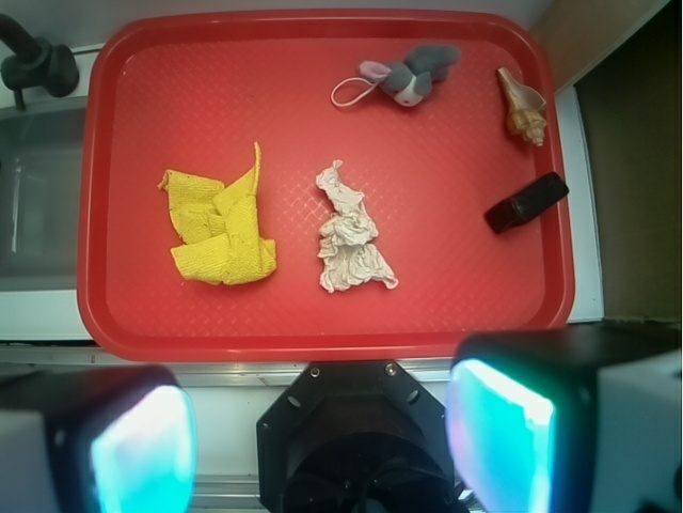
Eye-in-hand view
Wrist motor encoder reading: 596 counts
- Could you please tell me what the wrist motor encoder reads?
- The wrist motor encoder reads 596 counts.
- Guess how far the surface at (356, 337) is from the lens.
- Approx. 28.8 cm.
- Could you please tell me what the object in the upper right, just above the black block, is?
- A tan seashell
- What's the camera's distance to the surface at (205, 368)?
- Approx. 28.8 cm.
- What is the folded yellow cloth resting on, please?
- On a red tray
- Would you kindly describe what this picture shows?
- A red tray holds a folded yellow cloth, a crumpled whitish piece of material, a grey toy mouse, a seashell and a black block, with parts of a gripper visible at the bottom.
